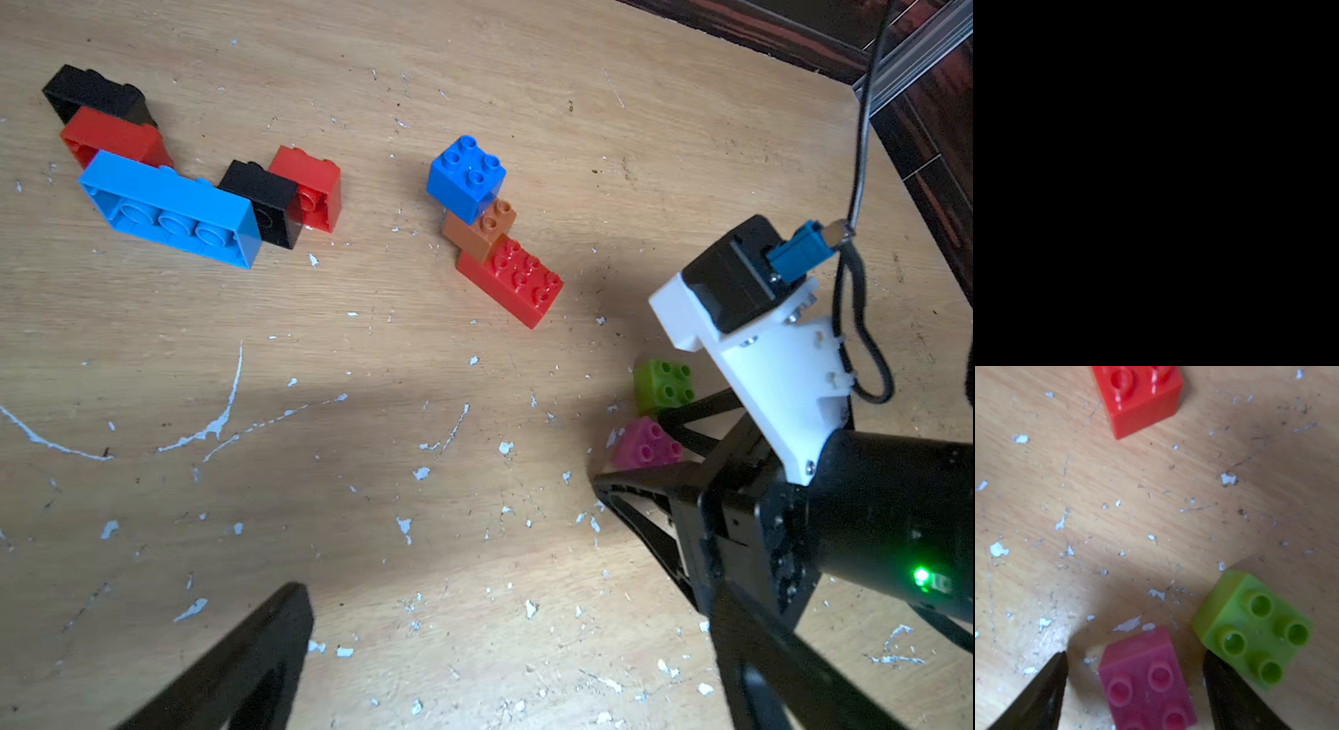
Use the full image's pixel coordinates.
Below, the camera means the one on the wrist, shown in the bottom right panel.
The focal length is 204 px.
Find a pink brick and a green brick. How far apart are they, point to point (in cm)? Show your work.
Pink brick: pixel (1145, 681), depth ≈ 7.9 cm
Green brick: pixel (1251, 627), depth ≈ 7.9 cm
Difference across the image ≈ 4.5 cm
Depth difference = 7.9 - 7.9 = 0.0 cm
Straight-line distance = √(difference across the image² + depth difference²) = √(4.5² + 0.0²) = 4.5 cm
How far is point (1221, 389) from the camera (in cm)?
9.9
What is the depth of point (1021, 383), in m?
0.103
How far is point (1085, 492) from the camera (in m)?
0.101
